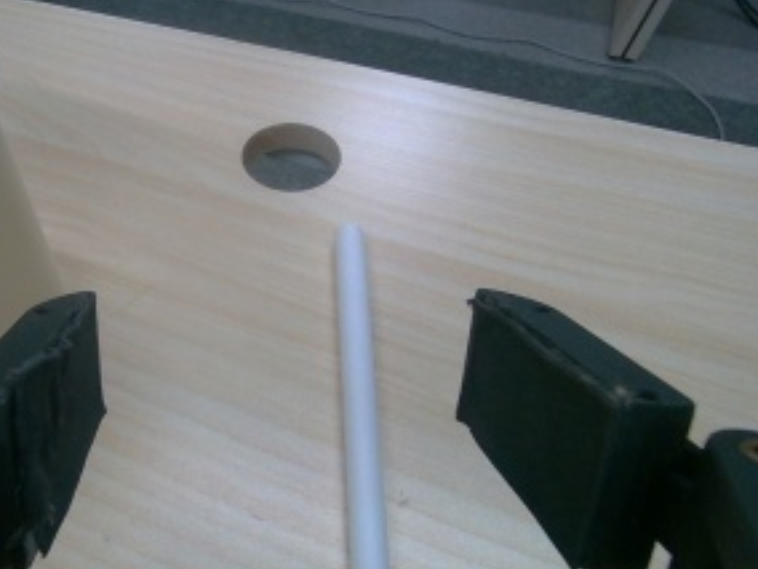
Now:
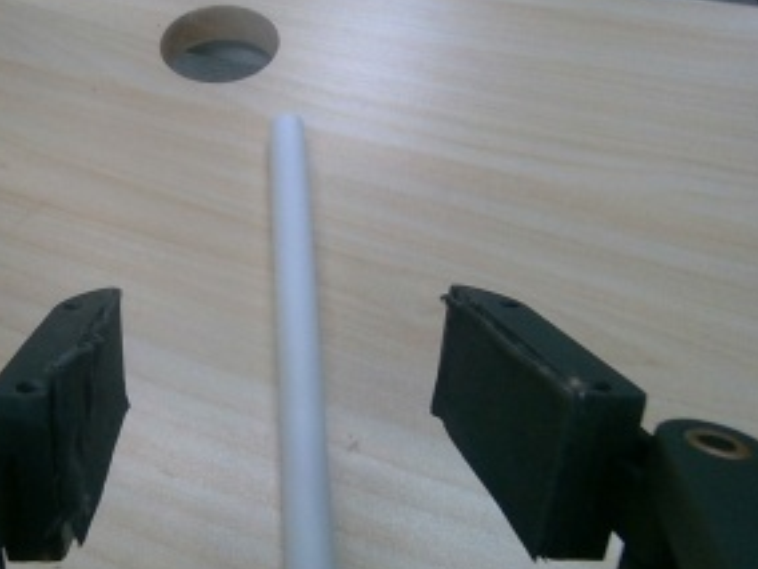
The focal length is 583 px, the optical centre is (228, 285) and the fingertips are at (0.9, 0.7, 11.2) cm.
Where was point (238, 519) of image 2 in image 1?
[313, 558]
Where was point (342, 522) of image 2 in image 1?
[395, 562]
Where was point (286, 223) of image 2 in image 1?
[349, 312]
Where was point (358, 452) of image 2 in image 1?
[408, 508]
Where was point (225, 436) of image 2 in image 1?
[302, 489]
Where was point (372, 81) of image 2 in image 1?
[418, 196]
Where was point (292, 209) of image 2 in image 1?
[355, 304]
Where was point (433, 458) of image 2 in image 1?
[470, 516]
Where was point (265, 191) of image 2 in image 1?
[331, 286]
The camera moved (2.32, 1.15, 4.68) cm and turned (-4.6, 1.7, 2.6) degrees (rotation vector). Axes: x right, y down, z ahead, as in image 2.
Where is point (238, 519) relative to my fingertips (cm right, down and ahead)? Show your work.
Match in image 1: (313, 558)
Lens distortion: small
Without the rotation = (313, 558) rotated by (4.6, -1.7, -2.6) degrees = (304, 498)
Shift in x = 304 − 238 = 66 px
Pixels from centre = 304 − 228 = 76 px
Depth = (focal length × move right − pixels from centre × move ahead) / shift = (583 × 2.32 − 76 × 4.68) / 66 = (1352.56 − 355.68) / 66 = 996.88 / 66 = 15.1 cm
Right of the camera = (x − centre x) × depth / focal length = (238 − 228) × 15.1 / 583 = 0.3 cm
Down from the camera = (y − centre y) × depth / focal length = (519 − 285) × 15.1 / 583 = 6.1 cm
Offset = (right, down, depth) − fingertips = (0.3, 6.1, 15.1) − (0.9, 0.7, 11.2) = (-0.6, 5.4, 3.9) cm
Is that point where the fingertips would close? no
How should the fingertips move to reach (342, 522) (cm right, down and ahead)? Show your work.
Match in image 1: (395, 562)
Lens distortion: small
Without the rotation = (395, 562) rotated by (4.6, -1.7, -2.6) degrees = (382, 498)
Shift in x = 382 − 342 = 40 px
Pixels from centre = 382 − 228 = 154 px
Depth = (focal length × move right − pixels from centre × move ahead) / shift = (583 × 2.32 − 154 × 4.68) / 40 = (1352.56 − 720.72) / 40 = 631.84 / 40 = 15.8 cm
Right of the camera = (x − centre x) × depth / focal length = (342 − 228) × 15.8 / 583 = 3.1 cm
Down from the camera = (y − centre y) × depth / focal length = (522 − 285) × 15.8 / 583 = 6.4 cm
Offset = (right, down, depth) − fingertips = (3.1, 6.4, 15.8) − (0.9, 0.7, 11.2) = (2.2, 5.7, 4.6) cm
Is that point where the fingertips would close? no
